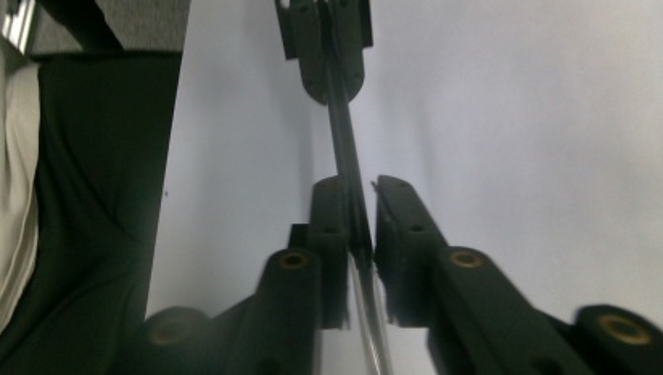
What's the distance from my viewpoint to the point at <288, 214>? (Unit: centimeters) Roughly 18.8 centimeters.
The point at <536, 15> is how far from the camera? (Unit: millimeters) Close to 207 millimeters.
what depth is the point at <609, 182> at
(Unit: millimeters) Maybe 184 millimeters.
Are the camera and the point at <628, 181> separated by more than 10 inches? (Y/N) N
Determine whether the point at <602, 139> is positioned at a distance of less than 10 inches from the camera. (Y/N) Y
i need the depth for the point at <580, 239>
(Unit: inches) About 7.0 inches from the camera.
